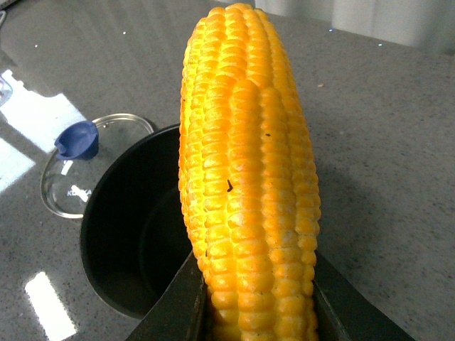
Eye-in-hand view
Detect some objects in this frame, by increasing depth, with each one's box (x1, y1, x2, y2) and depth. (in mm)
black pot: [81, 125, 191, 318]; 297 mm
glass lid: [41, 114, 154, 219]; 331 mm

